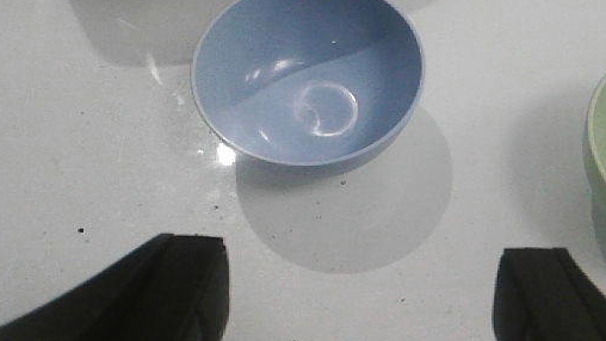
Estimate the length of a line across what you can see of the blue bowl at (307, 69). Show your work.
Actual span ≈ 13.2 cm
Edge pixels: (191, 73), (422, 73)
Span in the image = 422 − 191 = 231 px
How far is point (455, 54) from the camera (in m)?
0.414
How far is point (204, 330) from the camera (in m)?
0.097
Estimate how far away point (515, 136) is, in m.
0.379
